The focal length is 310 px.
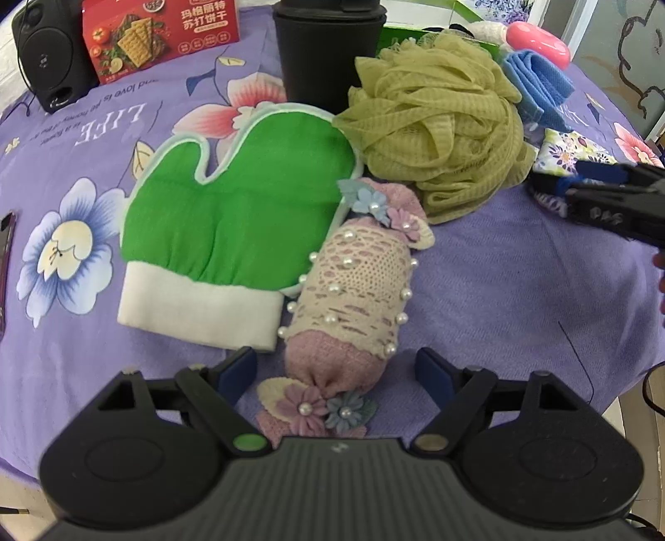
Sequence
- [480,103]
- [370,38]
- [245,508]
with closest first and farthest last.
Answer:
[245,508], [480,103], [370,38]

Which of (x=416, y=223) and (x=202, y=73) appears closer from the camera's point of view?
(x=416, y=223)

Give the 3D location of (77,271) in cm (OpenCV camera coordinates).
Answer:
(-19.6, -0.4, 16.6)

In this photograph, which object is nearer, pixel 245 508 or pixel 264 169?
pixel 245 508

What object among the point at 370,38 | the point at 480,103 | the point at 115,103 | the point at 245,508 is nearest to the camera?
the point at 245,508

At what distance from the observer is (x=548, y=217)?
21.9 cm

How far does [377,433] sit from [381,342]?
0.050 meters

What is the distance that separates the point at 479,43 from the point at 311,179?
0.272 m

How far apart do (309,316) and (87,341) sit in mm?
152

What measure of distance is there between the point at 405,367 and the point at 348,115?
152 millimetres

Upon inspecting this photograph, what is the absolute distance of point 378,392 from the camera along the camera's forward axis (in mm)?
151

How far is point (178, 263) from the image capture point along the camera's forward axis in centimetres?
14.9

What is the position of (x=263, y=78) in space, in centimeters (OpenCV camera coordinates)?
(-8.5, -21.3, 27.6)

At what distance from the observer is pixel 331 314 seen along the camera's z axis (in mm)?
129

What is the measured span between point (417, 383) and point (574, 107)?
0.507 m

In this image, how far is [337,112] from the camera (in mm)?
232

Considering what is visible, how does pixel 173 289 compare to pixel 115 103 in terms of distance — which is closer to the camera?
pixel 173 289

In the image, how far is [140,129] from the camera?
0.783ft

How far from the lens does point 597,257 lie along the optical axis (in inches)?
8.00

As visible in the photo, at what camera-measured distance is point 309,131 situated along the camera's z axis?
0.217 m

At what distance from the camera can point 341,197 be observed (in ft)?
0.633

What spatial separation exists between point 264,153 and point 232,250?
0.281 ft

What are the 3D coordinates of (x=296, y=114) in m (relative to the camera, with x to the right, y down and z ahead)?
(-0.037, -0.129, 0.221)
